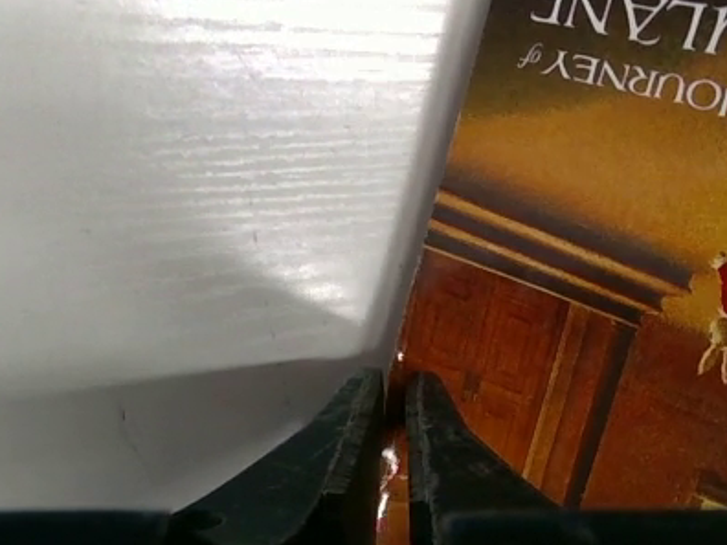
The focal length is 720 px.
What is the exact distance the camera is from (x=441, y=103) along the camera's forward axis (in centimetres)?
15.1

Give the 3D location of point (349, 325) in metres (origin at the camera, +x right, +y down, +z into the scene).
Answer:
(-0.003, 0.011, 0.152)

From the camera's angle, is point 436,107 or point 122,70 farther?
point 436,107

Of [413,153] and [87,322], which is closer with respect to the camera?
[87,322]

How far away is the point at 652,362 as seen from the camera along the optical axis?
138 millimetres

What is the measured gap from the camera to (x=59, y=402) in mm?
129

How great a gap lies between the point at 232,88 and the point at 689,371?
0.332ft

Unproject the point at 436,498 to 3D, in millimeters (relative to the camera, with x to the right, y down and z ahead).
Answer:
(8, 26, 81)

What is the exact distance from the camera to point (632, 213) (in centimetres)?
13.7

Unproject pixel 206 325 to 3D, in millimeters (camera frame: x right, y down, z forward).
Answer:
(-29, 10, 138)

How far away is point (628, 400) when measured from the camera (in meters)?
0.139

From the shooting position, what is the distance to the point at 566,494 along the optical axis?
14.4 centimetres

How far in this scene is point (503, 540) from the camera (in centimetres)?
3.3

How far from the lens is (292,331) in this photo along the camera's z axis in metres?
0.146

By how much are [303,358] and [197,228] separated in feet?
0.115

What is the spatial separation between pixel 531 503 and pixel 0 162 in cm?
9.5

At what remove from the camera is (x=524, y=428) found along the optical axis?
14.6cm

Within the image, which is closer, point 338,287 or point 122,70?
point 122,70

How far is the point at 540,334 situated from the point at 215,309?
0.064 metres

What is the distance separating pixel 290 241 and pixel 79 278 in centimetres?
3.8

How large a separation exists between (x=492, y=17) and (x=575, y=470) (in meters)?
0.093
